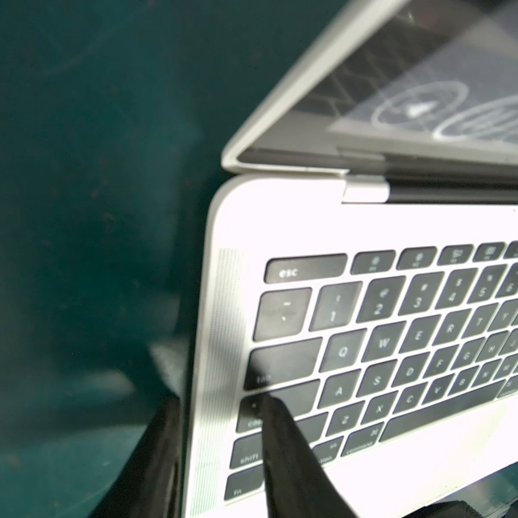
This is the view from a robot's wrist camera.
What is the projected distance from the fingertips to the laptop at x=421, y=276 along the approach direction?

Approximately 0.8 in

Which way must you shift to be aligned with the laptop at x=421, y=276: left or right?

Right

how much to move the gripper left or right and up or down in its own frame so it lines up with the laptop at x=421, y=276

Right 2.6 in; up 1.5 in

